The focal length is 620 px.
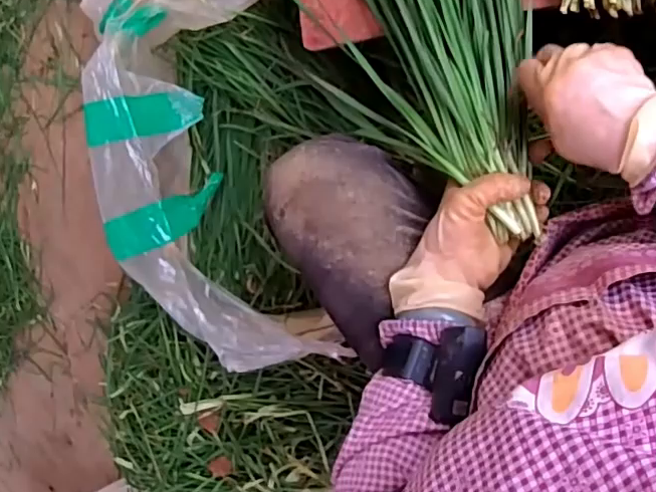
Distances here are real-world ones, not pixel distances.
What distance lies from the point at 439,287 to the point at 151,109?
0.450 m

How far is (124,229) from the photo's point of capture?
727 mm

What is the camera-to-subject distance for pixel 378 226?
1.663 ft

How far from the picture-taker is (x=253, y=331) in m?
0.742

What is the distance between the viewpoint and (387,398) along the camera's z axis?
453 millimetres

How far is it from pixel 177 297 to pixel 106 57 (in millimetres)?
297

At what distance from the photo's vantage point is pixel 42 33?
4.120 ft

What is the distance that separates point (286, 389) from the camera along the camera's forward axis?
84.8 cm

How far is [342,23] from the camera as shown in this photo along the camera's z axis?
56.6 centimetres

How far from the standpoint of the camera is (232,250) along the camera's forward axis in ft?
3.012

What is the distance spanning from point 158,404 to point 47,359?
68.0cm

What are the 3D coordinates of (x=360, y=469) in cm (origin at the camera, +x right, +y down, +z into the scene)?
(2.0, 16.5, 43.5)

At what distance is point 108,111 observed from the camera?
695 millimetres

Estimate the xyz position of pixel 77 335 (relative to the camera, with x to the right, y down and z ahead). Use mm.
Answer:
(-592, 214, 1359)

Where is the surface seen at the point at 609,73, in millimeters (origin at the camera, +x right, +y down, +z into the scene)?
(190, -118, 380)
